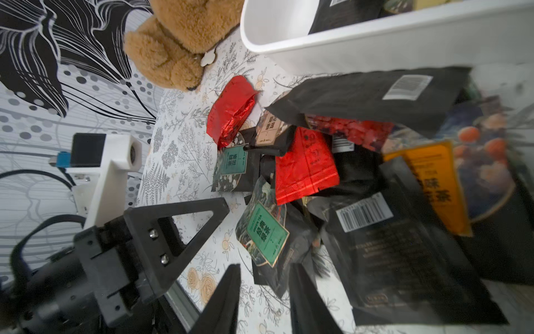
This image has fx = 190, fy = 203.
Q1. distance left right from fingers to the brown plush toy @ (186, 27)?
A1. Something like 12.3cm to the left.

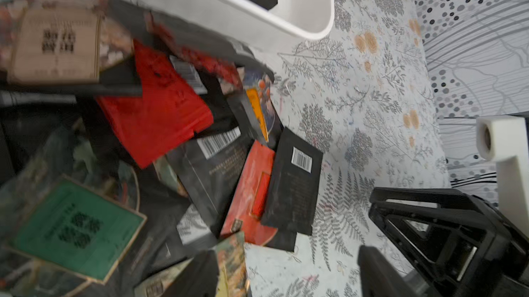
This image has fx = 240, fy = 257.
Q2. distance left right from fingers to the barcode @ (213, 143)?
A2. Something like 5.4cm to the left.

